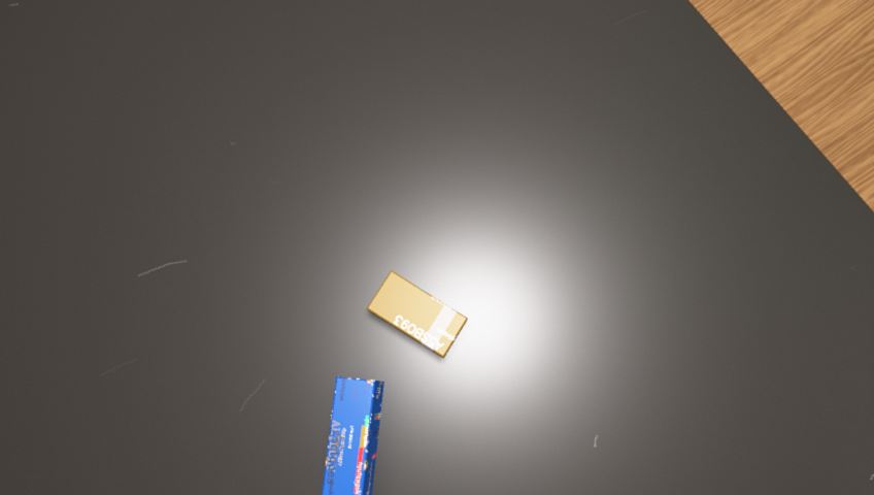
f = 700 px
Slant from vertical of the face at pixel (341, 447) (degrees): 90
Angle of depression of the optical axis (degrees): 78
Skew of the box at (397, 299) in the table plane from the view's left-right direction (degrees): 32
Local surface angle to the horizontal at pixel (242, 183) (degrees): 0
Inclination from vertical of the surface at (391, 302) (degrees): 90
